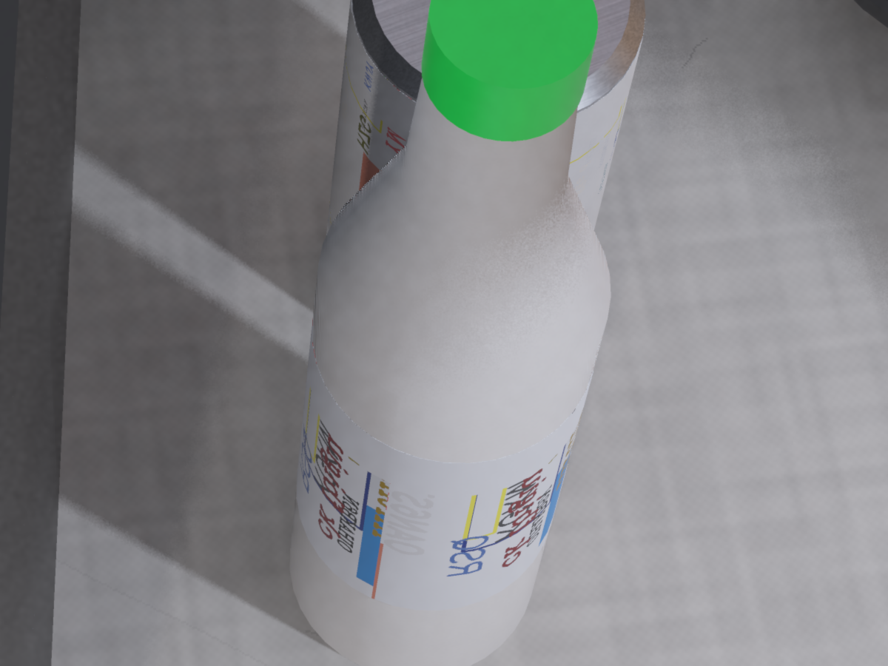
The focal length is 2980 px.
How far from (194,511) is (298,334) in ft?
0.184

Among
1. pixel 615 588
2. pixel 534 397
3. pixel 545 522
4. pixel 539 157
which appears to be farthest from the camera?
pixel 615 588

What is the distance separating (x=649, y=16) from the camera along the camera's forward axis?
0.812 metres

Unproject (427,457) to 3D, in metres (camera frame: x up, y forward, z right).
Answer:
(-0.026, 0.611, -0.003)

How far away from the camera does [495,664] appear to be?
715 mm

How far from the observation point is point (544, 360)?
589mm

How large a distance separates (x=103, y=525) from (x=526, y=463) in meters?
0.145

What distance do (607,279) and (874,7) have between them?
0.640ft

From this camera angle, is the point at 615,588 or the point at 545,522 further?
the point at 615,588

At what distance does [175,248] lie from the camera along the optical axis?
764 millimetres

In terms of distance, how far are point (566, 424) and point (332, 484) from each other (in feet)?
0.187

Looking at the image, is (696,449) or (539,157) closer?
(539,157)

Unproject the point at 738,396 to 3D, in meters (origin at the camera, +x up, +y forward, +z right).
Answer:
(-0.016, 0.757, 0.075)

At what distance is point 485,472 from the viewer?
61.7 cm

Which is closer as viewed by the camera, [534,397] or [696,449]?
[534,397]

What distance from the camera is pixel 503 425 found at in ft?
1.966

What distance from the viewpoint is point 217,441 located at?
73.8cm

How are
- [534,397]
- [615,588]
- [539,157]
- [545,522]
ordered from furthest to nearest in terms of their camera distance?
[615,588]
[545,522]
[534,397]
[539,157]

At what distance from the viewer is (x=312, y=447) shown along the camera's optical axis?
0.648 m

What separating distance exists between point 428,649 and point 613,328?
0.363ft

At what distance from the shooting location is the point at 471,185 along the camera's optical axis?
0.547 meters

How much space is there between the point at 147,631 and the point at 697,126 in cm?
20.6

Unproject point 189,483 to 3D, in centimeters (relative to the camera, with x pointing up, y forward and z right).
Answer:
(-3.7, 73.2, -6.3)
